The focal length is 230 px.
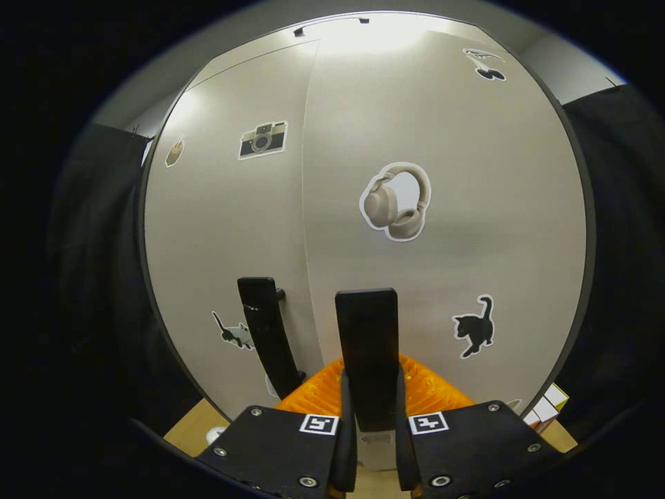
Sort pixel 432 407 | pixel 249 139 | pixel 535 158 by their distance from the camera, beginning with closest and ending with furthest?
pixel 432 407, pixel 535 158, pixel 249 139

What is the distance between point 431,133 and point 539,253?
0.134m

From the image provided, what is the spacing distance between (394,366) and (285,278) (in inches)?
4.81

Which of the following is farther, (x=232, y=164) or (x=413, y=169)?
(x=232, y=164)

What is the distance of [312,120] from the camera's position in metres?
0.147

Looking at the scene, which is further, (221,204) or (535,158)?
(221,204)

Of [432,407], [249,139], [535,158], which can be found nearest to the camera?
[432,407]

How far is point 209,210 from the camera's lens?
0.199 meters

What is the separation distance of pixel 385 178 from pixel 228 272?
0.562 feet

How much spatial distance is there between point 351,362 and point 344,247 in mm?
83

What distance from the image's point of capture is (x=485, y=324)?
0.130 meters

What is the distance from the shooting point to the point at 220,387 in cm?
23.6

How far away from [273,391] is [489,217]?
310 mm

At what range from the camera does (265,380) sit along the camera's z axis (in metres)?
0.216

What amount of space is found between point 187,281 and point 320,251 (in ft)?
0.602

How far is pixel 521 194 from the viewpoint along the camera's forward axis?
11.5 cm

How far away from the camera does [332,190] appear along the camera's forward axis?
0.148 m

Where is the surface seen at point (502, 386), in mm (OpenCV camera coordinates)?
(159, 157, 128)

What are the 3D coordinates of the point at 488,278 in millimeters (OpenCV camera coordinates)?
(110, 23, 127)

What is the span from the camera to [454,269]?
0.133m

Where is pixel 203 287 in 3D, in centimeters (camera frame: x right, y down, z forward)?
(-14.7, 4.5, 21.5)

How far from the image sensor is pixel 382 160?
137 mm

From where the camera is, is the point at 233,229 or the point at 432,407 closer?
the point at 432,407
